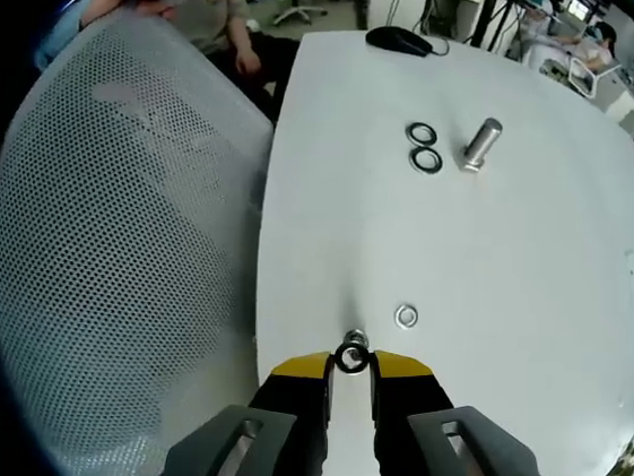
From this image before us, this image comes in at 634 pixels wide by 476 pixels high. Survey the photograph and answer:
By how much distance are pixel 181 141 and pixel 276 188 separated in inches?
4.03

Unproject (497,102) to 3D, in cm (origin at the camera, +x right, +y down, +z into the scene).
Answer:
(25.9, -20.9, 23.4)

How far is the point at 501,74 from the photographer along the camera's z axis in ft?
0.846

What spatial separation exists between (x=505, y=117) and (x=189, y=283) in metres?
0.422

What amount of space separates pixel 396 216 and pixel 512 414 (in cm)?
24.0

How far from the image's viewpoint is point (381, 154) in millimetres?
223

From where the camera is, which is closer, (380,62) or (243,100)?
(243,100)

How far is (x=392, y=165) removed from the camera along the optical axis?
21.8cm

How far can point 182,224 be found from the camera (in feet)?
0.548

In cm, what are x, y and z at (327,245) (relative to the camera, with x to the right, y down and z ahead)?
(0.9, 0.7, 20.2)

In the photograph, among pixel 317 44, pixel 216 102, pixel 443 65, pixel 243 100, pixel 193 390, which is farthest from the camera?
pixel 317 44

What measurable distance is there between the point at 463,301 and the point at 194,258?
228 millimetres

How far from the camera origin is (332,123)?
24.4 centimetres

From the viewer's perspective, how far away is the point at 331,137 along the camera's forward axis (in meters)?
0.238

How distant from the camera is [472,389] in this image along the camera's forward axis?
0.144m

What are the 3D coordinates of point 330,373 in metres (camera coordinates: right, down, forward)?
(0.005, 0.057, 0.089)

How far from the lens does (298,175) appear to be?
22.8cm

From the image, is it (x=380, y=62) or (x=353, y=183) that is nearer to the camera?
(x=353, y=183)

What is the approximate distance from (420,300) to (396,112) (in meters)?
0.208

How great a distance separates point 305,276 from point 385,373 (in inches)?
4.88

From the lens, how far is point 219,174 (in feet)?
0.663

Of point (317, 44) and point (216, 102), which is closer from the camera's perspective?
point (216, 102)

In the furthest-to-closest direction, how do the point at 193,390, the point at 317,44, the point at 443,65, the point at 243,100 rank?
the point at 317,44
the point at 443,65
the point at 243,100
the point at 193,390
